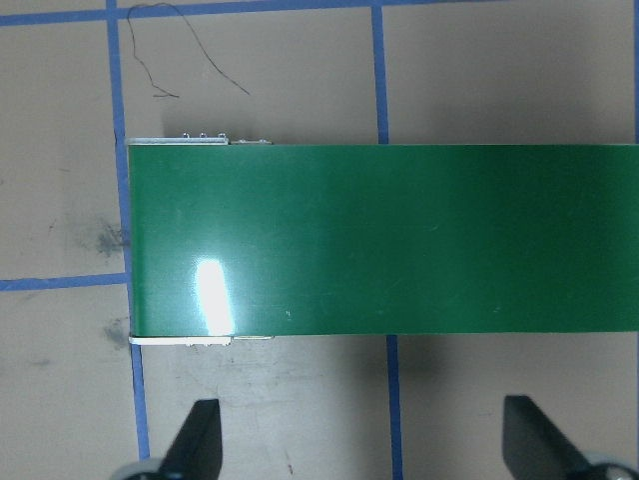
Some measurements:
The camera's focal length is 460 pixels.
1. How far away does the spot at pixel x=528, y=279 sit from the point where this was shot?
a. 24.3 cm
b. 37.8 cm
b.
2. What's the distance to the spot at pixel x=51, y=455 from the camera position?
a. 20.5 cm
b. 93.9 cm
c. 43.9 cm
c.
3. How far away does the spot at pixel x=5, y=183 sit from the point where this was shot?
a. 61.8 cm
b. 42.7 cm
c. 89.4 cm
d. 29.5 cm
b.
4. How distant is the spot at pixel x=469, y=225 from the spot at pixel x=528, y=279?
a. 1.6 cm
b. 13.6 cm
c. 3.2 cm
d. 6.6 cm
d.
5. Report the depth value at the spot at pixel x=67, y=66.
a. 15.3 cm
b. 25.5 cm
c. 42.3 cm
c.
